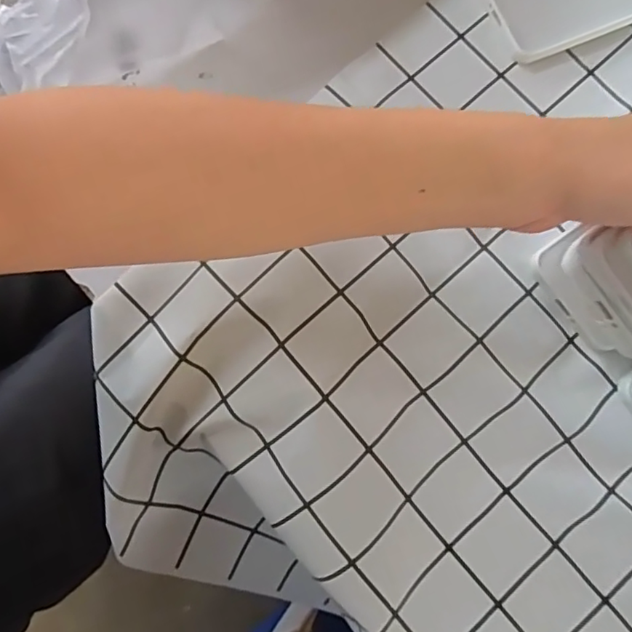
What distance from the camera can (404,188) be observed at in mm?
230

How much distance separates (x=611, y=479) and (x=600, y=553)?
4.2 centimetres

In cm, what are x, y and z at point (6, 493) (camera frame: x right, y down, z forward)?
(-20.0, 11.3, 36.1)

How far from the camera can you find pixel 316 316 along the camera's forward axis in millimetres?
321

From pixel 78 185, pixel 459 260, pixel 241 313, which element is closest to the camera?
pixel 78 185

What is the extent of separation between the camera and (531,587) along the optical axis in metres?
0.34

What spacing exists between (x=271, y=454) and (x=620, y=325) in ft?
0.68

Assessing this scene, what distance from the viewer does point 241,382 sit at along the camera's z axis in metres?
0.33

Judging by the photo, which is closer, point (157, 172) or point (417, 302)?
point (157, 172)

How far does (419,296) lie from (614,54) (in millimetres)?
220

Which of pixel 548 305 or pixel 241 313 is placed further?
pixel 548 305

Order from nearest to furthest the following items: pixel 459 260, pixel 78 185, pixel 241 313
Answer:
pixel 78 185 < pixel 241 313 < pixel 459 260

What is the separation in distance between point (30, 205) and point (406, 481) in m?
0.25

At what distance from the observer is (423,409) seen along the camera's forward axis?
33.7 centimetres

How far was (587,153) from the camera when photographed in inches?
8.48

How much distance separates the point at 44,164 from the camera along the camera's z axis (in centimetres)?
21.2

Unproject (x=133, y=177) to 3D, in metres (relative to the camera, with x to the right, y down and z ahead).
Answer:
(-0.075, -0.057, 0.221)

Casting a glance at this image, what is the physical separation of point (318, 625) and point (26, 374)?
18.80 inches

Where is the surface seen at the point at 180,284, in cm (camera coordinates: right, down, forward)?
(-8.5, -2.0, 34.3)

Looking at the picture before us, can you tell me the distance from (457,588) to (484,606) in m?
0.02

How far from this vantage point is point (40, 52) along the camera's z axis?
267 millimetres

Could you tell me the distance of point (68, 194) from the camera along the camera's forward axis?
0.22 metres
